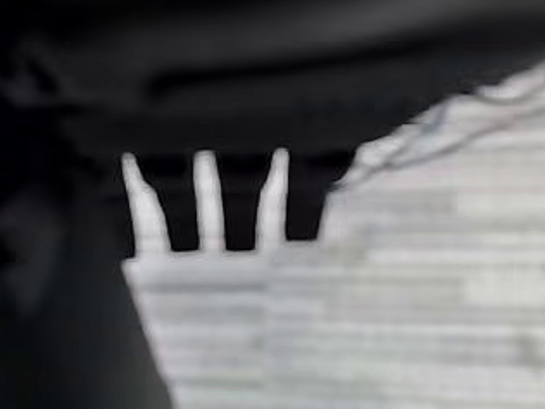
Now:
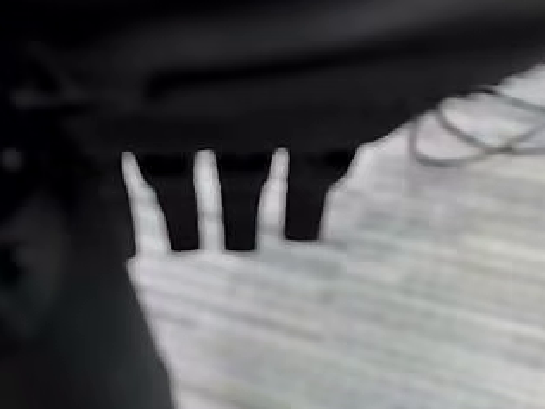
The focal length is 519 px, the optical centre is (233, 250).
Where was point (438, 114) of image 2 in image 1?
hidden
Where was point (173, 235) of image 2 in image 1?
on the gripper
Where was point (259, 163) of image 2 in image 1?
on the gripper
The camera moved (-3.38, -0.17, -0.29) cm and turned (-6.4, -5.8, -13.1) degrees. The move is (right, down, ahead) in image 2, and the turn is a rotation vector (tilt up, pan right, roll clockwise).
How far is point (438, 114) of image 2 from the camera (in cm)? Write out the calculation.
Match in image 1: hidden, so can't triangulate
Estimated depth ≈ 58.1 cm
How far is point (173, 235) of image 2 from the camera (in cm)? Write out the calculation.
Match in image 1: it moves with the camera, so can't triangulate
Estimated depth ≈ 14.4 cm
